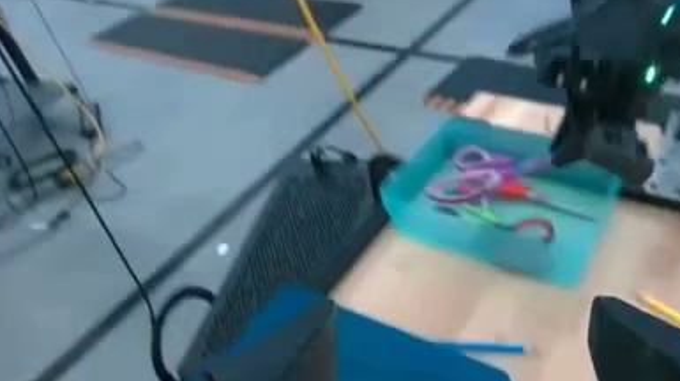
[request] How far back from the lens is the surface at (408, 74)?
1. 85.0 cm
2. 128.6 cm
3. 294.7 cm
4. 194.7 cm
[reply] 3.
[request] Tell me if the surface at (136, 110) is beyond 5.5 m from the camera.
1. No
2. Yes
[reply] 1.
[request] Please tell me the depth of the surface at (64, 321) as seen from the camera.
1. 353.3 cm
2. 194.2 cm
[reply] 2.
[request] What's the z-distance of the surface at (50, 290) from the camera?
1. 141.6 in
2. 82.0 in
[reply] 2.
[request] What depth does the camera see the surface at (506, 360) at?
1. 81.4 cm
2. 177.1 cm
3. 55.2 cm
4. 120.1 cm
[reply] 3.
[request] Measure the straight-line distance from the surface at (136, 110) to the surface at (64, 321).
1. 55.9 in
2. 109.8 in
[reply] 1.
